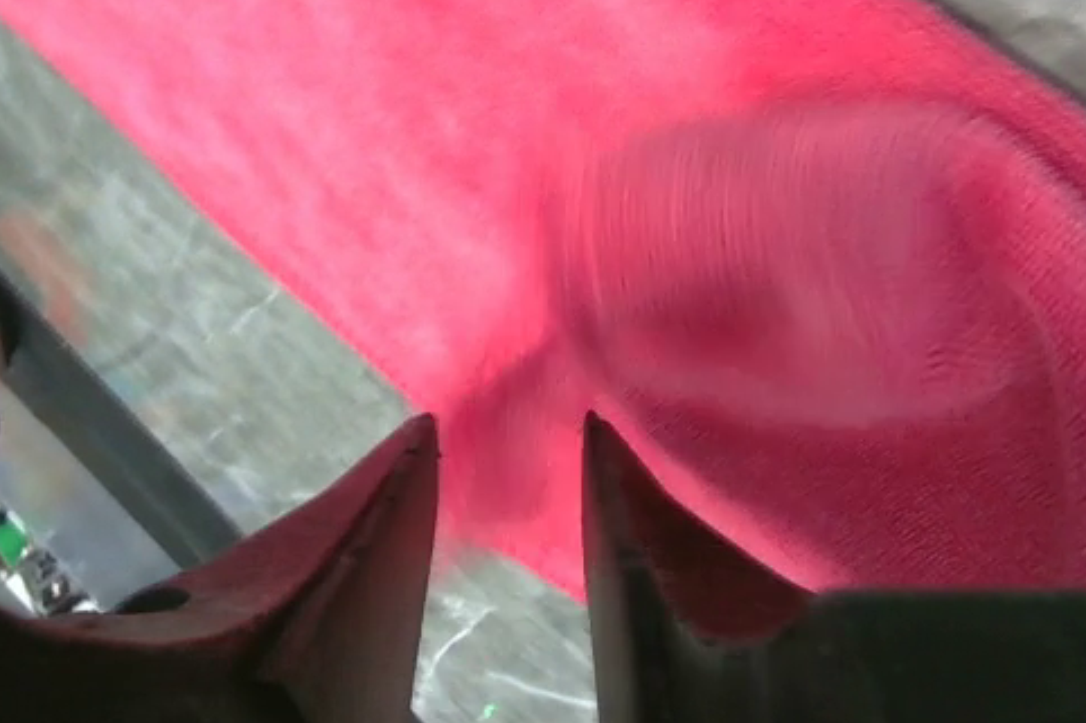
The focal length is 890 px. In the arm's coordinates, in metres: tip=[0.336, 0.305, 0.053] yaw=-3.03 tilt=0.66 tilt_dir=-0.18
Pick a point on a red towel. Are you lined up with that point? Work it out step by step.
Red towel: pixel (909, 320)
Going straight down, the gripper lands at: (592, 355)
Error right in the picture ≈ 0.051 m
Error up in the picture ≈ 0.034 m
Picture right, in the arm's axes = (cos(yaw), sin(yaw)) = (cos(-3.03), sin(-3.03)) = (-0.994, -0.111)
Picture up, in the arm's axes = (-sin(yaw), cos(yaw)) = (0.111, -0.994)
Move = error right × picture right + error up × picture up = 0.051 × (-0.994, -0.111) + 0.034 × (0.111, -0.994) = (-0.047, -0.039) m
Goal = tip + move = (0.336, 0.305) + (-0.047, -0.039) = (0.289, 0.266) m
Length of the move = √((-0.047)² + (-0.039)²) = 0.061 m
Lined up (within 0.02 m)? 0.061 ≥ 0.02, so no
